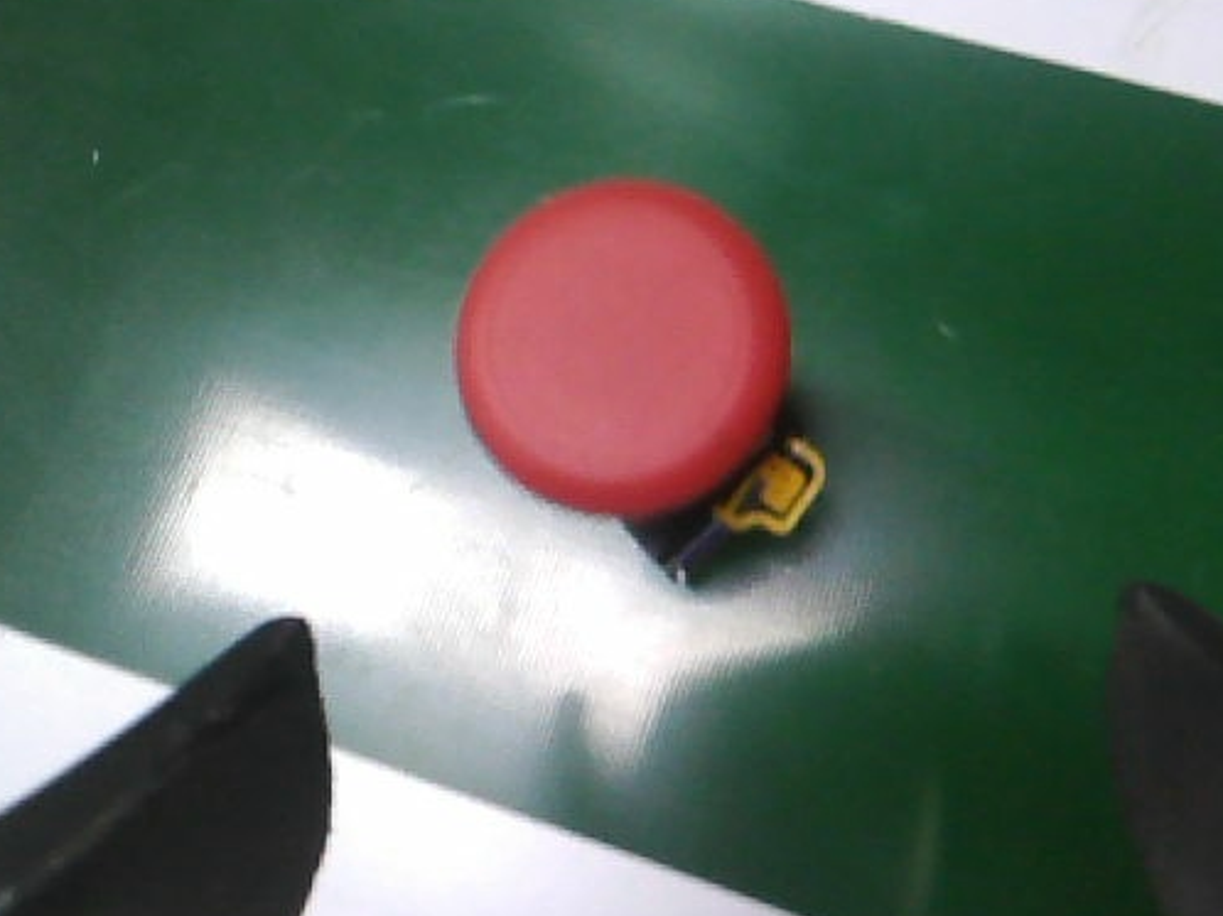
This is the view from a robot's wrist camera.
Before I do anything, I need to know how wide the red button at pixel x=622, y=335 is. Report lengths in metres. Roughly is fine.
0.04 m

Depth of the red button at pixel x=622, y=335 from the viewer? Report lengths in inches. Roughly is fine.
5 in

